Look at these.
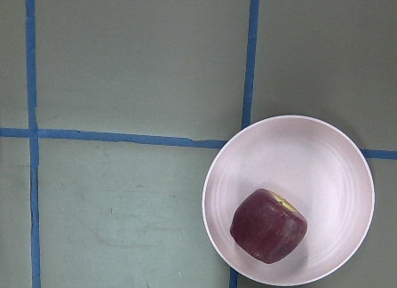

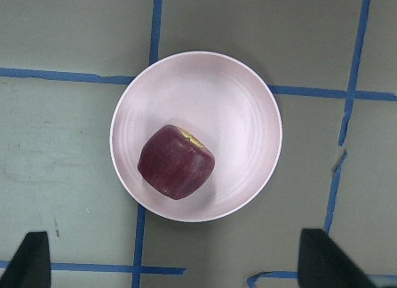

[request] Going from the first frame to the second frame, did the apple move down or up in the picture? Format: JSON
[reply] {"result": "up"}
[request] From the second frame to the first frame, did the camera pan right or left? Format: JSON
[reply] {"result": "left"}
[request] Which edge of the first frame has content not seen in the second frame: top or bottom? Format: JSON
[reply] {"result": "top"}
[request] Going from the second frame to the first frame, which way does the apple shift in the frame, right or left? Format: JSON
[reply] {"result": "right"}
